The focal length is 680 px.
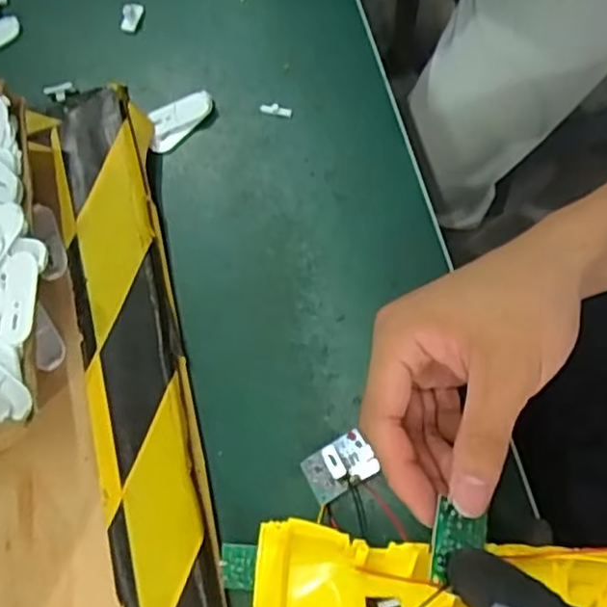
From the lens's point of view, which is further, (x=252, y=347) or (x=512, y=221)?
(x=512, y=221)

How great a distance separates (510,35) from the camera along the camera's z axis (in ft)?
1.97

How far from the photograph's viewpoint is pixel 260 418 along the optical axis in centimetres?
37.8

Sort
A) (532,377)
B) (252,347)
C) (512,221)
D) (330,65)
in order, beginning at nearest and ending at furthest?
(532,377) < (252,347) < (330,65) < (512,221)

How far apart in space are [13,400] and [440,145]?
43.5cm

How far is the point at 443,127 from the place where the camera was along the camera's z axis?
62.0cm

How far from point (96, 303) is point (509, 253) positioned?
23.4 cm

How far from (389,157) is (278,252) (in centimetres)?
9.0

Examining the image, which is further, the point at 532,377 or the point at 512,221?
the point at 512,221

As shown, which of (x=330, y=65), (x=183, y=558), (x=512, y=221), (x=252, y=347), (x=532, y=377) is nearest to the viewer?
(x=532, y=377)

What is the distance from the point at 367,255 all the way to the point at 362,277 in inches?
0.52

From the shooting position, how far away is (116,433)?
37.8cm

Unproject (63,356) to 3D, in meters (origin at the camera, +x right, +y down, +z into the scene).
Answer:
(-0.136, 0.029, 0.394)

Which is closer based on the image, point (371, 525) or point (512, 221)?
point (371, 525)

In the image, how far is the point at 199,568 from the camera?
351mm

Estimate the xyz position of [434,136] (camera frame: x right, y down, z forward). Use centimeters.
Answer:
(12.3, -15.7, 62.7)

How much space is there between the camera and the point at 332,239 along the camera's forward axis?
397mm

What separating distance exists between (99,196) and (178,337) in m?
0.10

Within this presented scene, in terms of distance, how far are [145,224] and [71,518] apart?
0.17 meters

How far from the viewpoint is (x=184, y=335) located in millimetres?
395

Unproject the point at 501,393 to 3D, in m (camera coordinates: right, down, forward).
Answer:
(0.080, 0.036, 0.277)

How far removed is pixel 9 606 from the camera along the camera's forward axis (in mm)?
367

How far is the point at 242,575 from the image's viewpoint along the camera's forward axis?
349mm
